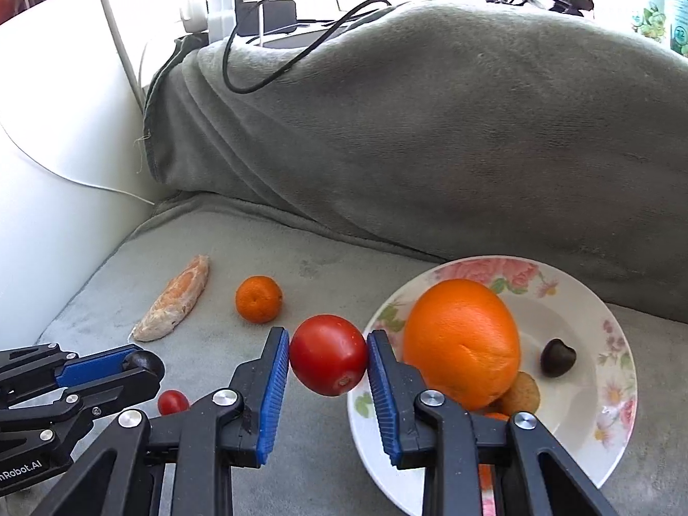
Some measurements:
the red tomato at (329, 351) width, estimated:
30 millimeters.
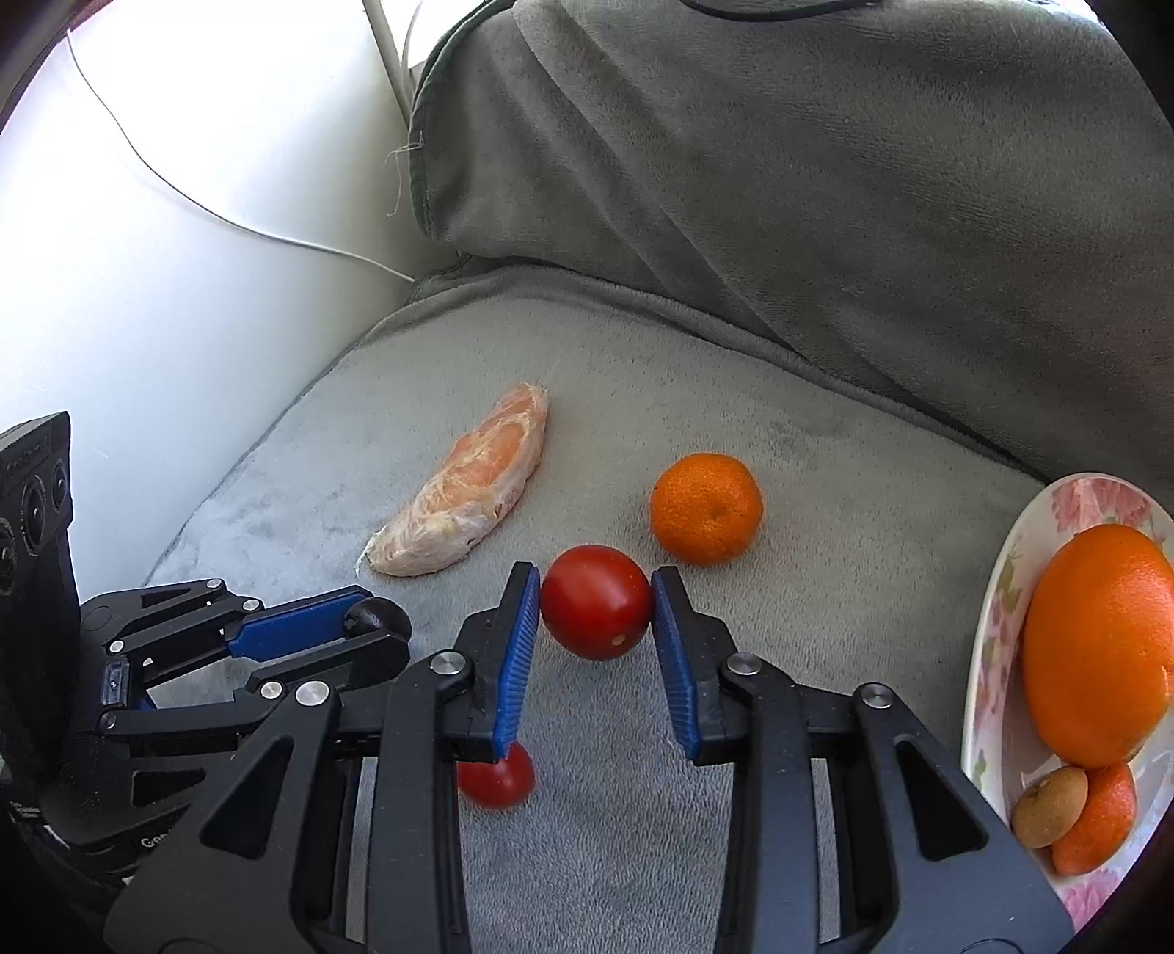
the large orange at (706, 501) width, estimated:
36 millimeters.
